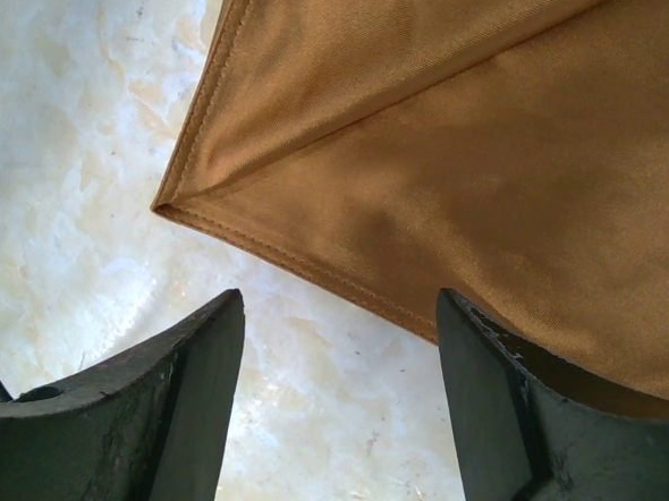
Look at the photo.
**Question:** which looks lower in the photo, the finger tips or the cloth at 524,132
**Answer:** the finger tips

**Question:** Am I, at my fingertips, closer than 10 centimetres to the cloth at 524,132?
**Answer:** yes

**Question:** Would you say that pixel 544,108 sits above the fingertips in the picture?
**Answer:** yes

